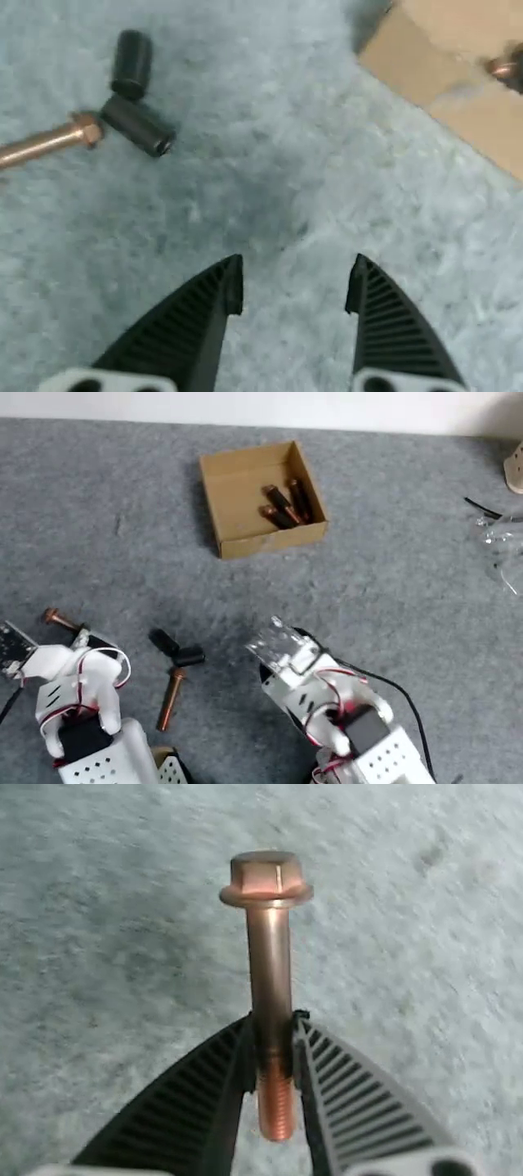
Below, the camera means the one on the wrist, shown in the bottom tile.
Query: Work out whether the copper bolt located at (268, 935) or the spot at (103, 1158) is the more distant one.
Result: The copper bolt located at (268, 935)
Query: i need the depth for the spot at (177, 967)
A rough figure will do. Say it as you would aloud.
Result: Twenty centimetres
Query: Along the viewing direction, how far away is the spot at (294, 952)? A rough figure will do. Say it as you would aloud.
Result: Twenty-two centimetres
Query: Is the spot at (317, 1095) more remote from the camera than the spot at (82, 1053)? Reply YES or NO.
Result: NO
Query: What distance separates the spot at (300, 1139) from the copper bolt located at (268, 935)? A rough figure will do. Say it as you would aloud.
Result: Eleven centimetres
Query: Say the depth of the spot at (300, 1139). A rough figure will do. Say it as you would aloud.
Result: Nineteen centimetres
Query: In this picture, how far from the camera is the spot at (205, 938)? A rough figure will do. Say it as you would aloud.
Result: Twenty-one centimetres
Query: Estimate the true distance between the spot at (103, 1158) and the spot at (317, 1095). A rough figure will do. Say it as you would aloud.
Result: Four centimetres
